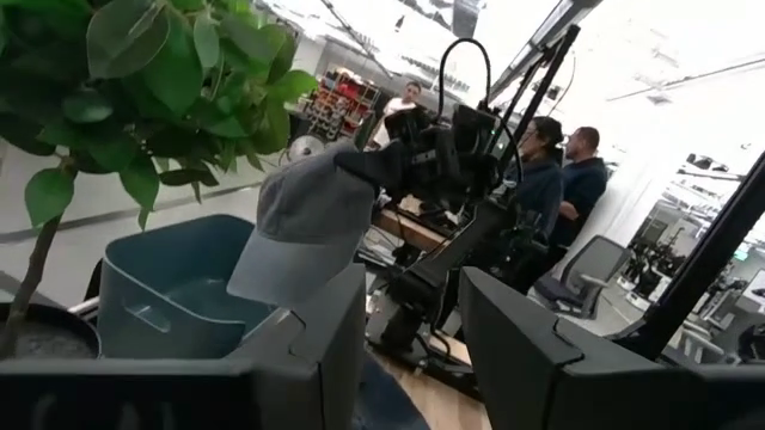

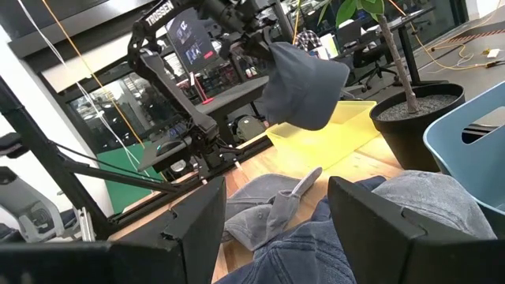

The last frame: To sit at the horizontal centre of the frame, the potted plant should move left.
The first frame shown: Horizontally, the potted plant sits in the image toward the left.
